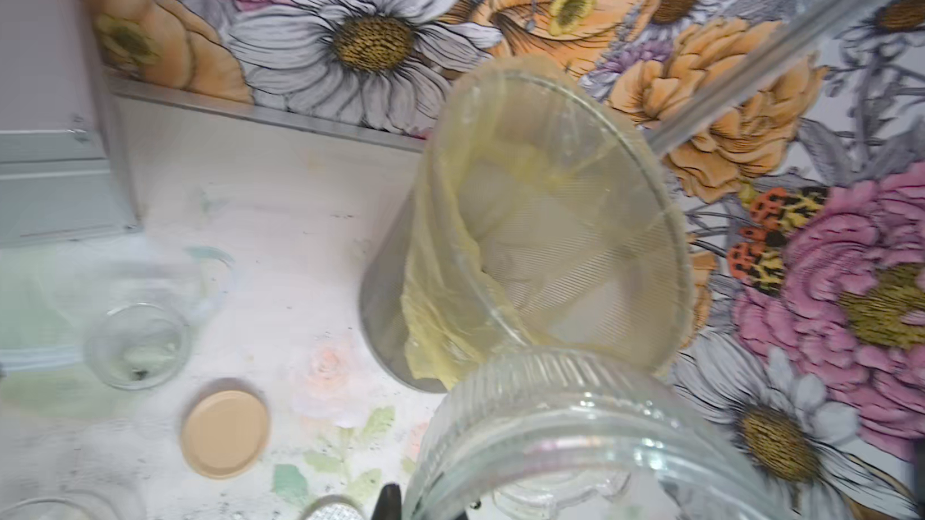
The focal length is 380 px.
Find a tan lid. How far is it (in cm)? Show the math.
Pixel: (225, 429)
Endpoints: (192, 411), (258, 456)
Span in pixels = √((258 − 192)² + (456 − 411)²) = 80 px
Real span ≈ 7.8 cm
Distance = focal length × real span / span in pixels = 380 × 7.8 / 80 = 37.0 cm
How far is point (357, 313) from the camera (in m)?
0.495
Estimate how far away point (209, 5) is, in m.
0.419
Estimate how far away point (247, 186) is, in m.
0.489
